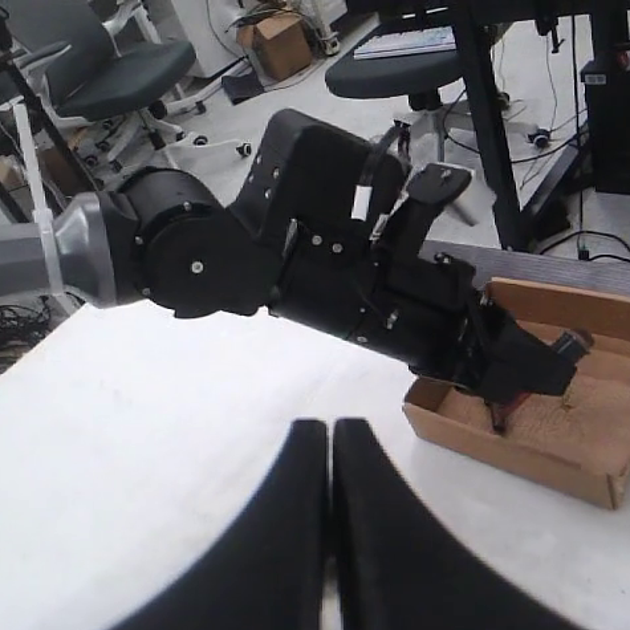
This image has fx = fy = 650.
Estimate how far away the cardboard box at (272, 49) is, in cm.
359.8
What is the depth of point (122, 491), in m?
0.578
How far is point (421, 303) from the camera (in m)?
0.366
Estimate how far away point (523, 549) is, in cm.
42.2
